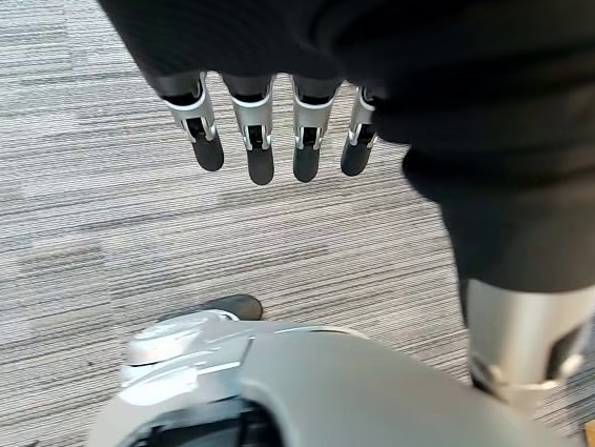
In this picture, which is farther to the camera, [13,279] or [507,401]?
[13,279]

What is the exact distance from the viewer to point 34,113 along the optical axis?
2.073 ft

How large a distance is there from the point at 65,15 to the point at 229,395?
85.8 cm

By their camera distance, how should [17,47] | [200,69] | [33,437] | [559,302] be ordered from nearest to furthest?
[559,302]
[200,69]
[33,437]
[17,47]

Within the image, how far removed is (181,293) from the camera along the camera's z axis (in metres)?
0.60

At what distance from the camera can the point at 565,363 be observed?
67 millimetres

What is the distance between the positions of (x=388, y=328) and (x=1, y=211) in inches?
29.15

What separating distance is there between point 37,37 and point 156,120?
270mm

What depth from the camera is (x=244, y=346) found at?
152 mm

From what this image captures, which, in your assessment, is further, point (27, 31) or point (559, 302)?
point (27, 31)

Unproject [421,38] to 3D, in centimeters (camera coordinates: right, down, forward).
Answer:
(1.8, -2.7, 5.0)

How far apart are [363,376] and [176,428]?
0.07 meters

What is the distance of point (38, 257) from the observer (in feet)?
1.90

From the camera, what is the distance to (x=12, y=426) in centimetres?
52.3

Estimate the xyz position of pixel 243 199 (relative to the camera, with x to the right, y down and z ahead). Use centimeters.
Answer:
(-10.8, -4.7, 66.5)

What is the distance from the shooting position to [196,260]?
619 mm

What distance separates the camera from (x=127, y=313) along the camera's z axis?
0.58 meters

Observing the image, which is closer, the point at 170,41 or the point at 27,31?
the point at 170,41

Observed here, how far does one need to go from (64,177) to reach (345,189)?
0.53m

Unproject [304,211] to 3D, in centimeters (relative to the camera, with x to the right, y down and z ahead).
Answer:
(1.5, -2.3, 68.5)

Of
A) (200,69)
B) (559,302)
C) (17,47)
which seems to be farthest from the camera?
(17,47)

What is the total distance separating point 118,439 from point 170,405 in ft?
0.08

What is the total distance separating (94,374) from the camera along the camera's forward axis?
0.55 m
